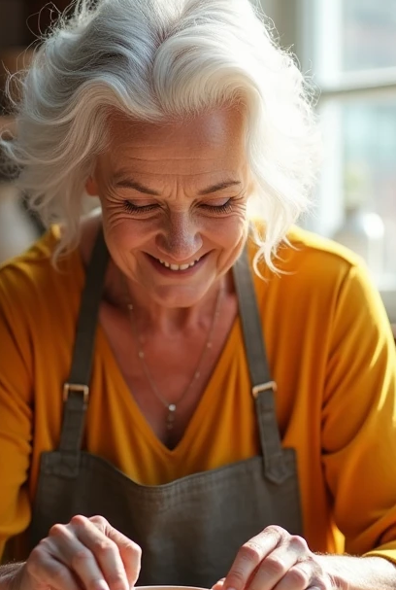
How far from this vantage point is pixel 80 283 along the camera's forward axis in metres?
1.95

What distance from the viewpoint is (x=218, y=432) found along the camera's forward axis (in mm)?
1847

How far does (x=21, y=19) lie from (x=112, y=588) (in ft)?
9.24

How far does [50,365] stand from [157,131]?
41cm

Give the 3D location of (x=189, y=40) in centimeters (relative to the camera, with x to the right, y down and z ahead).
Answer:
(-1, -32, 167)

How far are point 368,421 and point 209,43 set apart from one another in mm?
550

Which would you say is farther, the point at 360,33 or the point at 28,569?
the point at 360,33

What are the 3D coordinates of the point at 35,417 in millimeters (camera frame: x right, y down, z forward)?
(-231, 173, 1859)

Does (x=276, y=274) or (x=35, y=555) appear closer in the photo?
(x=35, y=555)

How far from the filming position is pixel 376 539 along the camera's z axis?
5.65ft

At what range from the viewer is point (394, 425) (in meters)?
1.78

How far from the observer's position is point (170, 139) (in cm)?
165

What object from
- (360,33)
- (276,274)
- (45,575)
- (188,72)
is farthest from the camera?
(360,33)

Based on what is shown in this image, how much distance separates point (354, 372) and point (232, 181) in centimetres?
35

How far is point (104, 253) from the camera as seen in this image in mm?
1961

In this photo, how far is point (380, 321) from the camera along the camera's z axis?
189 cm

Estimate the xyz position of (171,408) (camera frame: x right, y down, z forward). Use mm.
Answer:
(-38, 164, 1891)

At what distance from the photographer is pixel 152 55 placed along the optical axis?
168cm

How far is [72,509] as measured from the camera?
1844mm

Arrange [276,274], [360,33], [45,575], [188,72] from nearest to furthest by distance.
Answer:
[45,575]
[188,72]
[276,274]
[360,33]

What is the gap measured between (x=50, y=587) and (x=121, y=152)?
1.95ft

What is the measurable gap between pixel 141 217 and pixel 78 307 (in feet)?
0.88

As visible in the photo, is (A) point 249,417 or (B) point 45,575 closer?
(B) point 45,575
